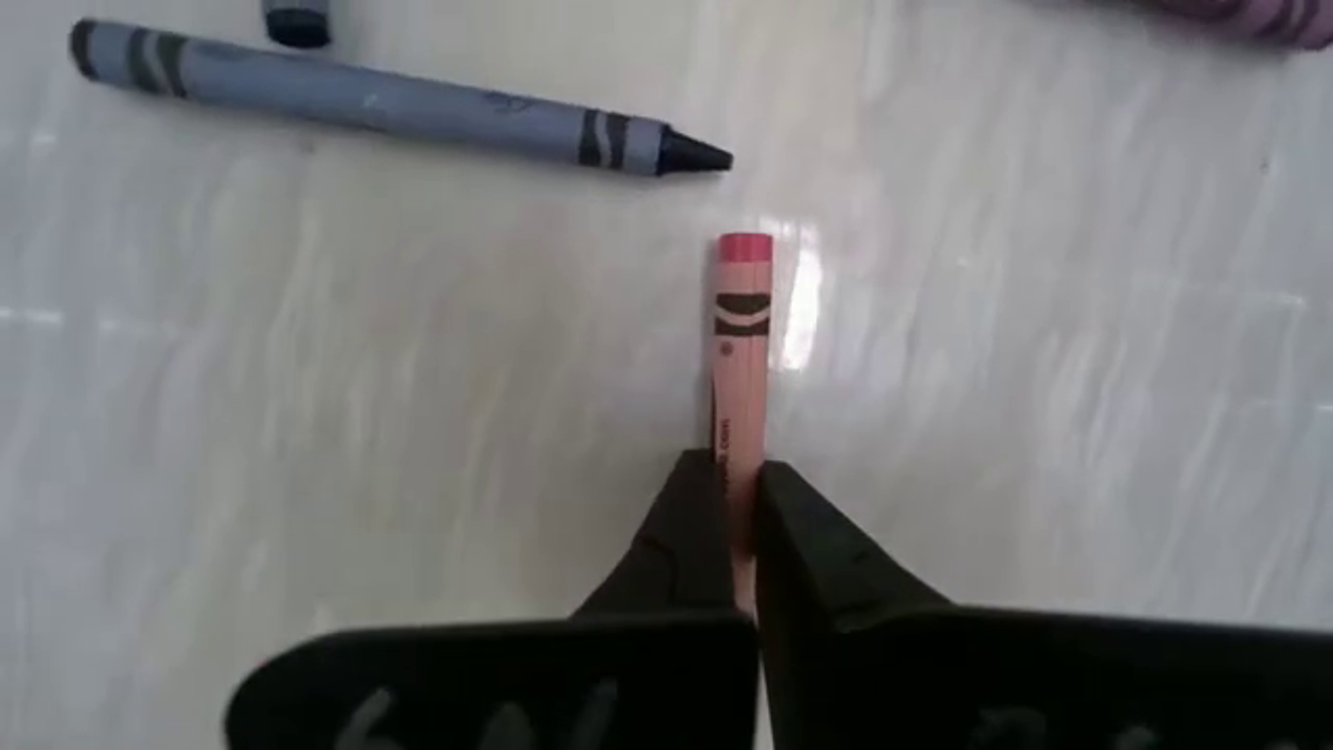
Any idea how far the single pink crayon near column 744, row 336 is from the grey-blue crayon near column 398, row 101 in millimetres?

54

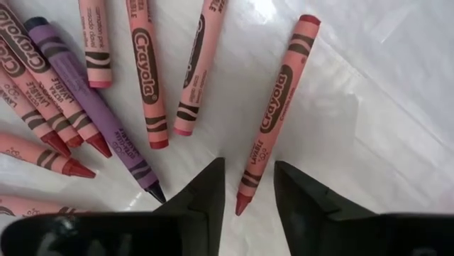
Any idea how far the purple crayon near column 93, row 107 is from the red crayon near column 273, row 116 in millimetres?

76

